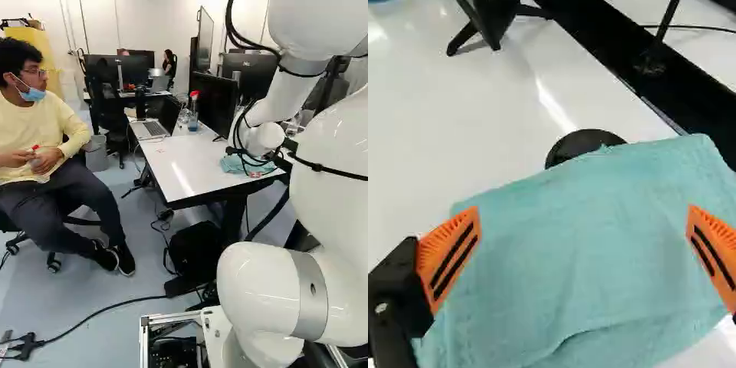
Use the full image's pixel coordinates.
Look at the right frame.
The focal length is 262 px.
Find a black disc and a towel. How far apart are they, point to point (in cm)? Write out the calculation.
Black disc: pixel (585, 142), depth ≈ 26.4 cm
Towel: pixel (581, 254), depth ≈ 18.2 cm
Difference in the image plane ≈ 8.1 cm
Depth difference = 26.4 - 18.2 = 8.2 cm
Distance = √(difference in the image plane² + depth difference²) = √(8.1² + 8.2²) = 11.5 cm
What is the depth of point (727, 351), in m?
0.175
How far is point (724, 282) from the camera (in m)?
0.133
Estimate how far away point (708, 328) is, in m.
0.175
